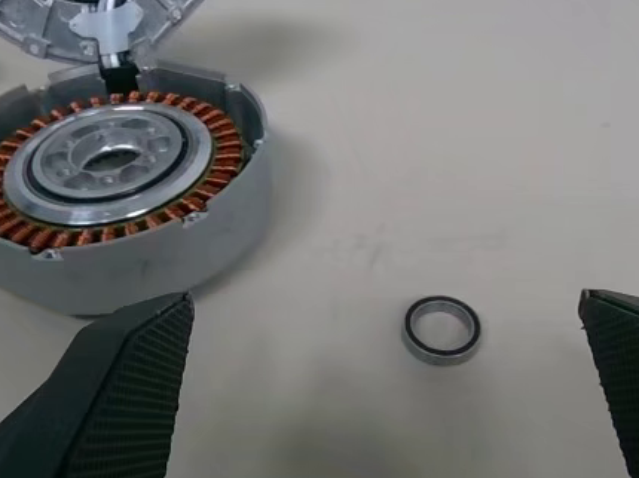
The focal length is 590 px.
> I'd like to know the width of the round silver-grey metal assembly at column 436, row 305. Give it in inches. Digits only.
0.8
